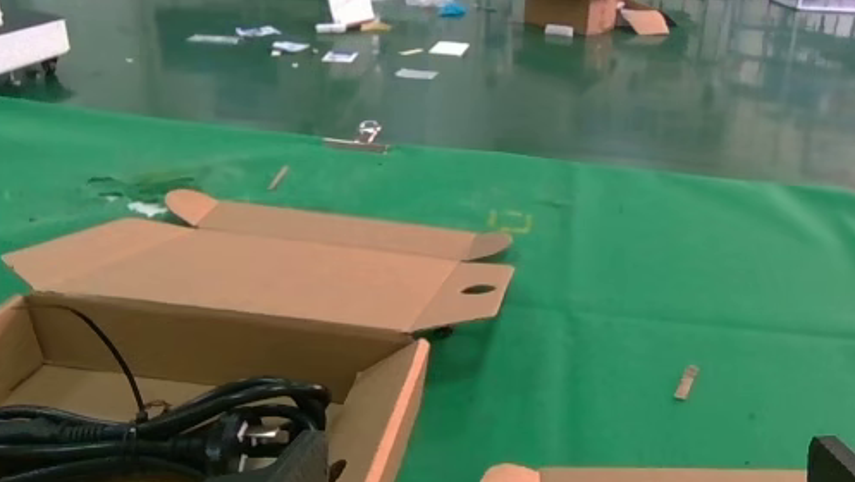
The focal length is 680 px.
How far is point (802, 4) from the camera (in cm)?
508.1
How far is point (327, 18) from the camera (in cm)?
421.5
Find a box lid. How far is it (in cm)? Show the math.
Pixel: (267, 265)
Opposite edges: (63, 236), (506, 288)
Size in pixels = sqrt((506 - 63)^2 + (288 - 236)^2) = 446 px
Physical size: about 32.4 cm
Distance = focal length * physical size / size in pixels = 680 * 32.4 / 446 = 49.4 cm
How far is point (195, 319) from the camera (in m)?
0.397
